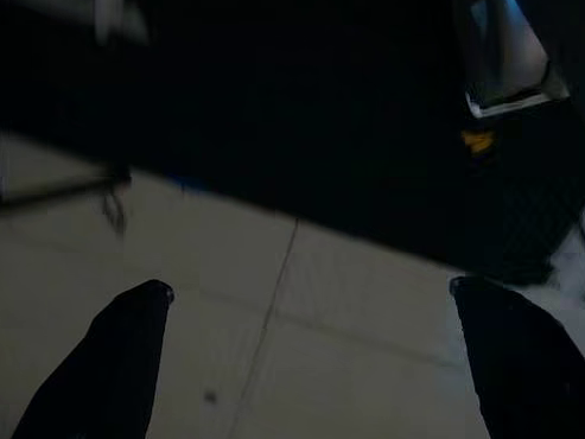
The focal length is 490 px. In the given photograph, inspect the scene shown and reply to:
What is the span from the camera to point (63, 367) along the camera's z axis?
0.08 metres

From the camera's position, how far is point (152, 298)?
95mm

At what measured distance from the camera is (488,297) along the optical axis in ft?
0.32

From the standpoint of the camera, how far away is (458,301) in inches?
4.27

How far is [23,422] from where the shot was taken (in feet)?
0.23

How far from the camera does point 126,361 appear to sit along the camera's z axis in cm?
7.9

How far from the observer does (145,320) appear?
0.09m

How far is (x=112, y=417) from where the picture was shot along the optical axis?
0.07m

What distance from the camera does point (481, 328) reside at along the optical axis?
9.4cm
